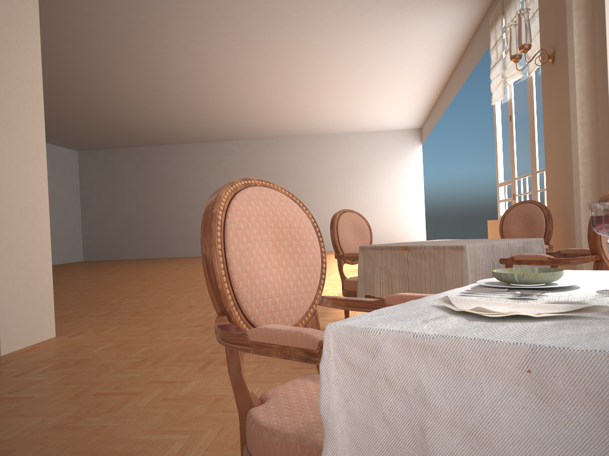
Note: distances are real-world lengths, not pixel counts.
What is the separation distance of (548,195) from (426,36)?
5.93 meters

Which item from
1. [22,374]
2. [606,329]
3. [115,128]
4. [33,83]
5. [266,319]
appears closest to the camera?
[606,329]

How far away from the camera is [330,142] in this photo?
18.1m

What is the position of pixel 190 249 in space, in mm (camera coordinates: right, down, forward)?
(-4036, 521, 18687)

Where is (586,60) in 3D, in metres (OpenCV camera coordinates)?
(1.85, -1.14, 3.46)

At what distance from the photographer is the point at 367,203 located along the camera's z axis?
17934 mm

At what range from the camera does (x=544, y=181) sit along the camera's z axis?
555cm

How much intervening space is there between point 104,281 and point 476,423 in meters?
10.1

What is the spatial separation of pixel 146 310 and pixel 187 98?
26.1ft

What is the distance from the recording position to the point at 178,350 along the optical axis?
3650mm

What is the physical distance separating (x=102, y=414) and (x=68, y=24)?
7194mm

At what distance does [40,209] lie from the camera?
424 centimetres

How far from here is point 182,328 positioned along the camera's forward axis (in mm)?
4500

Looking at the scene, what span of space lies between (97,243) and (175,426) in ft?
60.0

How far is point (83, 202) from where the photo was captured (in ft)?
62.7

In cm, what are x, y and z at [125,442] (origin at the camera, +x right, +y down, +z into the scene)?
(-70, 81, 205)

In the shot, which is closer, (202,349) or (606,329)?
(606,329)

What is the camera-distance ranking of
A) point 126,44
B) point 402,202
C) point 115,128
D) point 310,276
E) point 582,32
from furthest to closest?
1. point 402,202
2. point 115,128
3. point 126,44
4. point 582,32
5. point 310,276

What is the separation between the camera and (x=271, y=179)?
18304 millimetres

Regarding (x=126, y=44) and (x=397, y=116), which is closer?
(x=126, y=44)

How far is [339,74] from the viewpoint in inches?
435

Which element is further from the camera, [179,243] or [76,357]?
[179,243]

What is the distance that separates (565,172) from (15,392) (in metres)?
3.66
